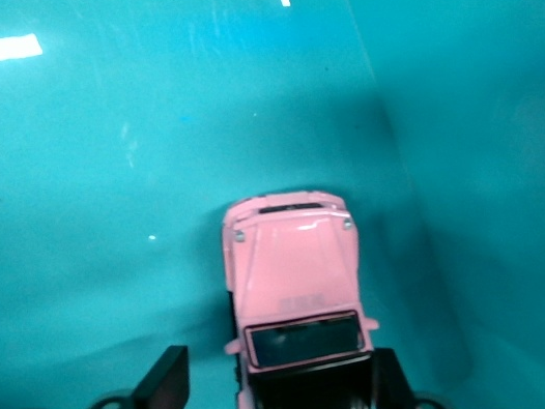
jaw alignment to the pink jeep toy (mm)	8 right, 17 up
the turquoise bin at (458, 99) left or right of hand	right
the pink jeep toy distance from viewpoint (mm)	141
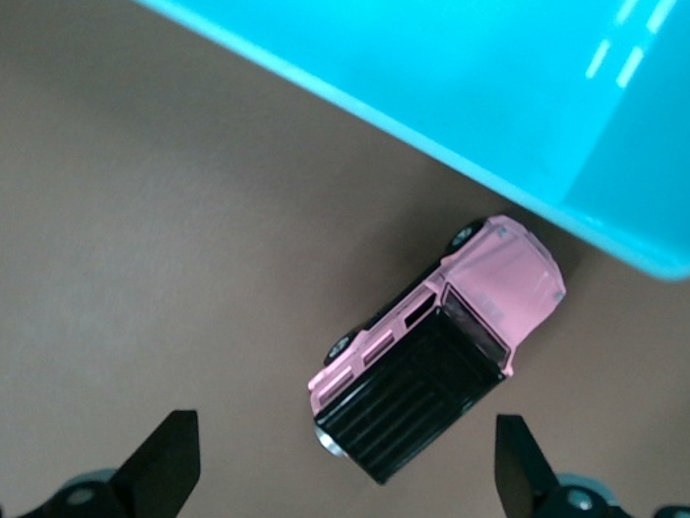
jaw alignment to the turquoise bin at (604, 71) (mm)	116 right, 130 up
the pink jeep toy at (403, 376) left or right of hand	right
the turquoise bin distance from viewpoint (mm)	238
